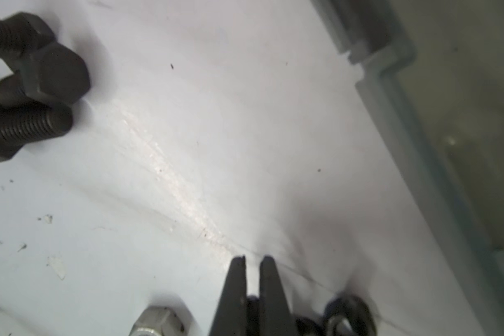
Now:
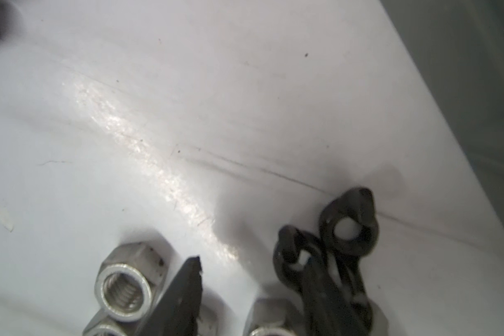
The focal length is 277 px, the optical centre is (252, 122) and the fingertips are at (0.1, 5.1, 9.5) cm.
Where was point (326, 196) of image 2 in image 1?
[330, 294]
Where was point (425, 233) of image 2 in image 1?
out of view
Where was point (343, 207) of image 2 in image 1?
[342, 310]
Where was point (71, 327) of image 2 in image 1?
out of view
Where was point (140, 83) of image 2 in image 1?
[178, 175]
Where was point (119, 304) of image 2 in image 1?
out of view
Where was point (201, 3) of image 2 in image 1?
[234, 117]
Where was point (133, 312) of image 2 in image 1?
out of view
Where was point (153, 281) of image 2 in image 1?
out of view
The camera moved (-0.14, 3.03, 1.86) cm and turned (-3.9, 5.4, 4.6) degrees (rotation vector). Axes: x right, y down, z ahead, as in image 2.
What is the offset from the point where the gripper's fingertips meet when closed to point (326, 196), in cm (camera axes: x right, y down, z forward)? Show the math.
Same point in image 1: (330, 294)
Lens distortion: small, but non-square pixels can throw off triangulation
Estimated depth ~ 10.3 cm
Right of the camera ~ 2.8 cm
Down from the camera ~ 2.5 cm
Offset = (right, down, depth) - fingertips = (2.8, 2.5, 10.3) - (0.1, 5.1, 9.5) = (2.7, -2.6, 0.8) cm
Between the fingers? no
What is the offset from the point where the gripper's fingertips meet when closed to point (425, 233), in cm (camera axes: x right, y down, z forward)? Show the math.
Same point in image 1: out of view, so can't triangulate
Estimated depth ~ 10.2 cm
Right of the camera ~ 6.4 cm
Down from the camera ~ 3.8 cm
Offset = (right, down, depth) - fingertips = (6.4, 3.8, 10.2) - (0.1, 5.1, 9.5) = (6.3, -1.3, 0.7) cm
Between the fingers? no
